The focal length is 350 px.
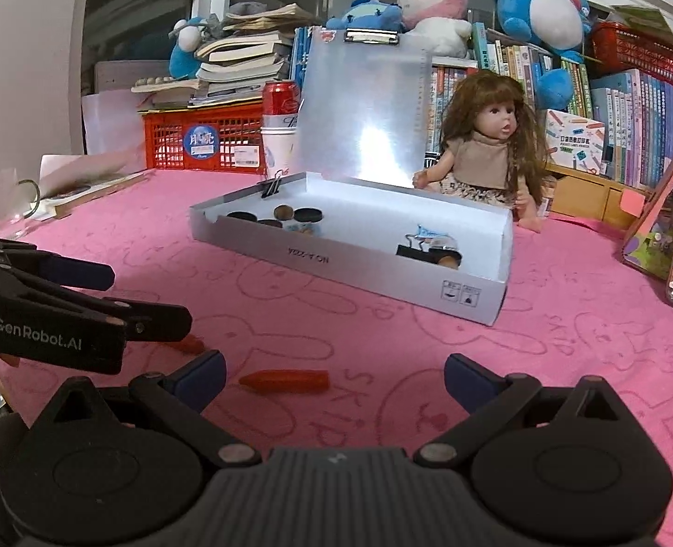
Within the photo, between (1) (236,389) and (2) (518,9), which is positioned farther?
(2) (518,9)

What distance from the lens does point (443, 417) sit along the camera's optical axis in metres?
0.16

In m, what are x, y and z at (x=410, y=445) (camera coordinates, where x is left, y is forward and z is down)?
(-0.034, 0.144, 0.080)

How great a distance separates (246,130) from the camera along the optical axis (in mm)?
634

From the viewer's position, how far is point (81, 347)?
0.310 feet

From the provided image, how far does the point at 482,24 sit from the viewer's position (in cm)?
46.5

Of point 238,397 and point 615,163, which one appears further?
point 615,163

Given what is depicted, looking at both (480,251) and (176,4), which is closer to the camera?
(480,251)

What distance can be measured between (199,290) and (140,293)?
0.168 feet

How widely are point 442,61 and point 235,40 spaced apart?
396 millimetres

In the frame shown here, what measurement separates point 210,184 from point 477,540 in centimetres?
61.8

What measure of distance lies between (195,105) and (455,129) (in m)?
0.52

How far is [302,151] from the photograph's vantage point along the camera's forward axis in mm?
565

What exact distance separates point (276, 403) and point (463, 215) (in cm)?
34.8

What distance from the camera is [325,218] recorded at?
40.8 centimetres

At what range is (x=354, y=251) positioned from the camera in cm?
25.5

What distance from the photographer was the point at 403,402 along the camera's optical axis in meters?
0.17

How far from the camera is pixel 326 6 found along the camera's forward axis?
70.3 centimetres

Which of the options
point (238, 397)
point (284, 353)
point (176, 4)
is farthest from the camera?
point (176, 4)

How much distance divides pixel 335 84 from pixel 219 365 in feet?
1.86

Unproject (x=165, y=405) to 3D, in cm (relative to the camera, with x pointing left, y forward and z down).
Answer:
(4.0, 7.0, 3.1)

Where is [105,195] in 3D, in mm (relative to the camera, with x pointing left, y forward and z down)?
(421, 518, -141)

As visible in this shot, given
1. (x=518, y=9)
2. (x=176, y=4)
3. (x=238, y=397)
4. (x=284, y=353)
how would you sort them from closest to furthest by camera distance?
1. (x=238, y=397)
2. (x=284, y=353)
3. (x=518, y=9)
4. (x=176, y=4)
